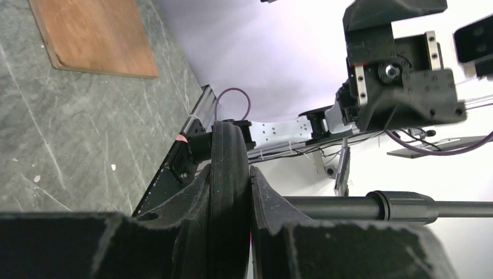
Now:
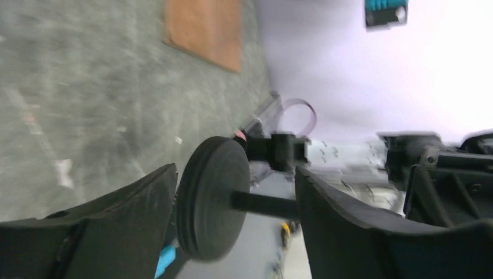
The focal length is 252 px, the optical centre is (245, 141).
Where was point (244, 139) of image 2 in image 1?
[185, 140]
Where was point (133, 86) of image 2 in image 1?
[32, 127]
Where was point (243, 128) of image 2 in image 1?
[181, 130]
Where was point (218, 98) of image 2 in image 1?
[143, 109]
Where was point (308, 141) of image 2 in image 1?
[249, 124]
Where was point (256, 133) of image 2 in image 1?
[196, 131]
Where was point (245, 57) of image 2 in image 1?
[159, 59]
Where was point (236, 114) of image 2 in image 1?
[169, 119]
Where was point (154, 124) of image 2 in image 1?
[75, 159]
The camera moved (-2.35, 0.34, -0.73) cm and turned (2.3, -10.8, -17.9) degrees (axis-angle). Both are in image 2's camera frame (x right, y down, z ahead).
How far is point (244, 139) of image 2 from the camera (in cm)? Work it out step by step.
In image 1: (185, 140)
Lens distortion: small
Without the rotation = (185, 140) rotated by (-2.3, 10.8, 17.9) degrees = (234, 139)
Shift in x = 234 - 244 = -10 px
Pixels from centre = 234 - 245 = -11 px
Depth = (focal length * move right - pixels from centre * move ahead) / shift = (252 * (-2.35) - (-11) * (-0.73)) / (-10) = (-592.2 - 8.03) / (-10) = -600.23 / (-10) = 60.0 cm
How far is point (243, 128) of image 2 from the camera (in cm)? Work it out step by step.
In image 1: (181, 130)
Lens distortion: small
Without the rotation = (181, 130) rotated by (-2.3, 10.8, 17.9) degrees = (234, 129)
Shift in x = 234 - 243 = -9 px, too small to triangulate
Depth by eye ≈ 60.9 cm
